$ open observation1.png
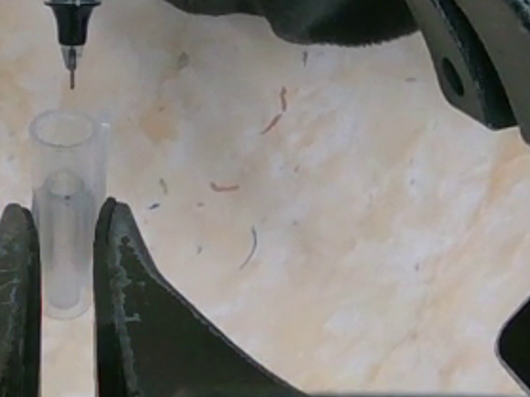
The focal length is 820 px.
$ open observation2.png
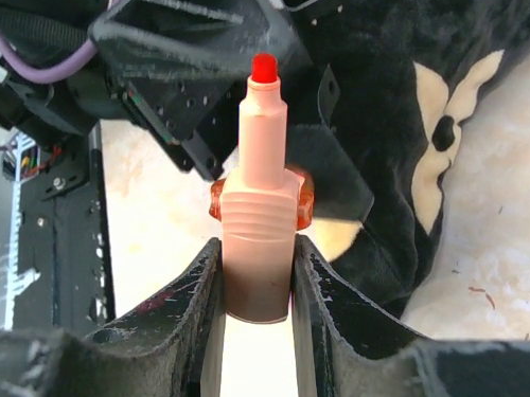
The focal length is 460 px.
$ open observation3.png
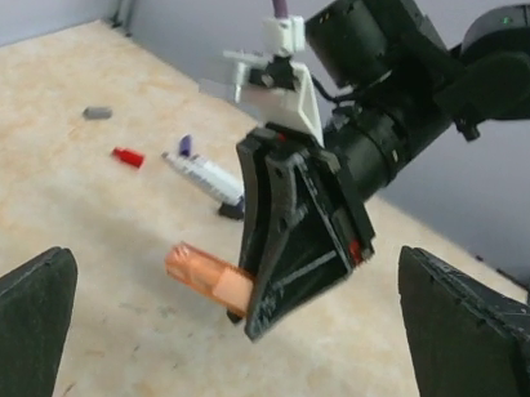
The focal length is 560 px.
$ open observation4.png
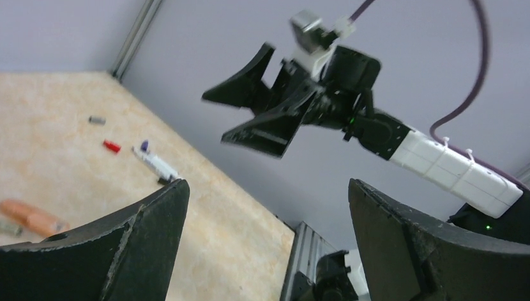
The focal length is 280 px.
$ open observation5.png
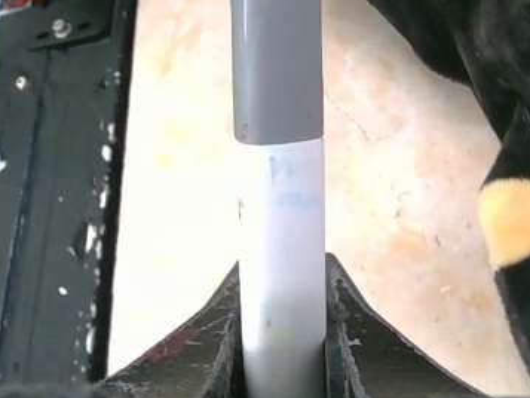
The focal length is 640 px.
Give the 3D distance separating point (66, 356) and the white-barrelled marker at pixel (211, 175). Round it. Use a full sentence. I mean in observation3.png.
In the real scene, point (66, 356) and the white-barrelled marker at pixel (211, 175) are separated by 0.28 metres, point to point.

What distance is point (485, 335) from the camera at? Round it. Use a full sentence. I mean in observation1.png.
The estimated depth of point (485, 335) from the camera is 0.52 metres.

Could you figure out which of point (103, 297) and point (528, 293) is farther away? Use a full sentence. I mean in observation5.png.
Of the two, point (103, 297) and point (528, 293), the farther is point (103, 297).

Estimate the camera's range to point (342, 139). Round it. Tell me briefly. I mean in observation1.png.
Point (342, 139) is at a depth of 0.39 metres.

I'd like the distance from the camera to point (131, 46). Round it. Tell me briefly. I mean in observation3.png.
The camera is separated from point (131, 46) by 0.80 metres.

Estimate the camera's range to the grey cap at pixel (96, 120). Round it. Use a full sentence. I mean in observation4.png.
The grey cap at pixel (96, 120) appears at a camera distance of 0.59 metres.

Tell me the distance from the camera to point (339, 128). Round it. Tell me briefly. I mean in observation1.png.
In camera coordinates, point (339, 128) has a depth of 0.38 metres.

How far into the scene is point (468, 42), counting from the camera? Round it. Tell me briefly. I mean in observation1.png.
The distance between the lens and point (468, 42) is 0.14 metres.

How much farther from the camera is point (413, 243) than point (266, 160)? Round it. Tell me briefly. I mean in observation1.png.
Depth-wise, point (413, 243) exceeds point (266, 160) by 0.08 metres.

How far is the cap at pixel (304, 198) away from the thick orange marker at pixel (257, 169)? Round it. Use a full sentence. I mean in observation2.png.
The distance of the cap at pixel (304, 198) from the thick orange marker at pixel (257, 169) is about 0.02 metres.

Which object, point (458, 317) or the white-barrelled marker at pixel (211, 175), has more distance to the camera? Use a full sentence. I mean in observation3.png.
Comparing the white-barrelled marker at pixel (211, 175) and point (458, 317), the more distant object is the white-barrelled marker at pixel (211, 175).

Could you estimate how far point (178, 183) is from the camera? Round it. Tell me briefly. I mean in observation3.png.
The depth of point (178, 183) is 0.61 metres.

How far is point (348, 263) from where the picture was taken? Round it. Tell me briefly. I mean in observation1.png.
Point (348, 263) is at a depth of 0.43 metres.

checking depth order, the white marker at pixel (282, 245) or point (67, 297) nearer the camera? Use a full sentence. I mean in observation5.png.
Of the two, the white marker at pixel (282, 245) and point (67, 297), the one nearest the camera is the white marker at pixel (282, 245).

